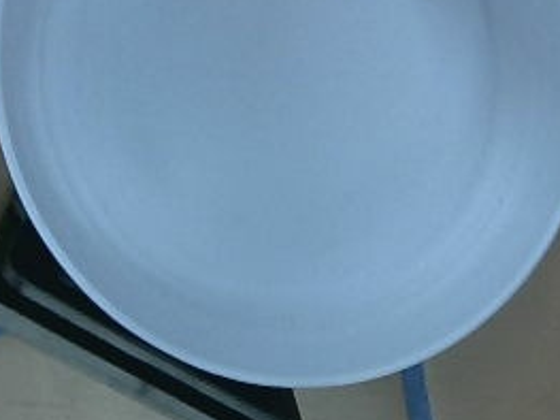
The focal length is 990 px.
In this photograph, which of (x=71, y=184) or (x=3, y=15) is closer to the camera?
(x=3, y=15)

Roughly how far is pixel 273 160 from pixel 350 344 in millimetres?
69

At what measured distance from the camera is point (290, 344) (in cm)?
33.4

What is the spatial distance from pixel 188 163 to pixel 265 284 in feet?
0.16

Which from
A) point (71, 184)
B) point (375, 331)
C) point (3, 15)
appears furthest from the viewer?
point (375, 331)

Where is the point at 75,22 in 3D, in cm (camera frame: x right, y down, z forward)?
(-6.3, -5.8, 31.0)

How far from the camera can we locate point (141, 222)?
33.1 cm

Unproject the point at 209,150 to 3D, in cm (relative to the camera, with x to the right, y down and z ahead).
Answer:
(-2.4, -2.0, 33.7)

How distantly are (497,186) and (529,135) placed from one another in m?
0.02

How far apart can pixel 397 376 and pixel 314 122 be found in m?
0.12

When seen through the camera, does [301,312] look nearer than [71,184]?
No

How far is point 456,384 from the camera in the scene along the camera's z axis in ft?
1.28

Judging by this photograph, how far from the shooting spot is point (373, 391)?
1.297 feet

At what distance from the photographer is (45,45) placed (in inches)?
12.04

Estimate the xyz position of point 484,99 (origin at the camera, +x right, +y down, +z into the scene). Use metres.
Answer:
(0.071, -0.038, 0.340)

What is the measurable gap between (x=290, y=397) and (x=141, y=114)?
4.56 inches

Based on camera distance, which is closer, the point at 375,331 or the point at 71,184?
the point at 71,184

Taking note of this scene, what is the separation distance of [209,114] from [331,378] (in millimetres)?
97

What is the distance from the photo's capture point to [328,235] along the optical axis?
0.35 meters

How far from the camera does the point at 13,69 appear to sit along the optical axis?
0.976 ft

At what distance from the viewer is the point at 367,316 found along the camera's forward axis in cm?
33.9

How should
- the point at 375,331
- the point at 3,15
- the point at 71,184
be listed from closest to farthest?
the point at 3,15 → the point at 71,184 → the point at 375,331

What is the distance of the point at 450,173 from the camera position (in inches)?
13.61
